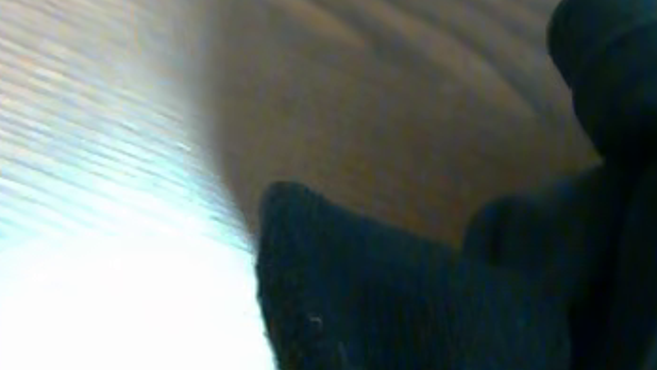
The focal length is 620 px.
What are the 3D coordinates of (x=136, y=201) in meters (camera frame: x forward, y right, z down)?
(0.188, -0.057, 0.005)

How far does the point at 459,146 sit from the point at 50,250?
129 millimetres

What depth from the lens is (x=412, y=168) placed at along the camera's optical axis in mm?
197

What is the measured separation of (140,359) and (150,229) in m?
0.040

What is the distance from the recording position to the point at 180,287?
19.2 centimetres

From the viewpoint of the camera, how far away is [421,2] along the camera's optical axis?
19.3 centimetres

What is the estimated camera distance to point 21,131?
0.598 feet

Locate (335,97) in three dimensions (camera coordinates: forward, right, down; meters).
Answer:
(0.192, 0.002, -0.028)

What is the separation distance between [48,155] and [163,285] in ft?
0.167

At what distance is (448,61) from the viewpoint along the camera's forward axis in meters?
0.195

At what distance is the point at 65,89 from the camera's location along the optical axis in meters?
0.183

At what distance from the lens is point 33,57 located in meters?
0.181

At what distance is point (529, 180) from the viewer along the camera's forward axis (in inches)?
7.95

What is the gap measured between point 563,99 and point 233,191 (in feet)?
0.371

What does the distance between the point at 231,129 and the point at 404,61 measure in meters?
0.059

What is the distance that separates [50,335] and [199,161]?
67mm

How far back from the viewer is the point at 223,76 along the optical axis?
18.8 cm

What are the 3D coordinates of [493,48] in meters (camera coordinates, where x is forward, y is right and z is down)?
(0.197, 0.054, -0.045)
